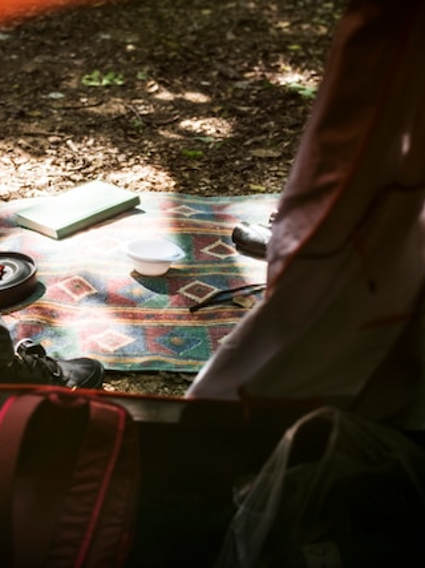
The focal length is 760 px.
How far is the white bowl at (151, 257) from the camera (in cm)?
312.7
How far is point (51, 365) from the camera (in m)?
2.438
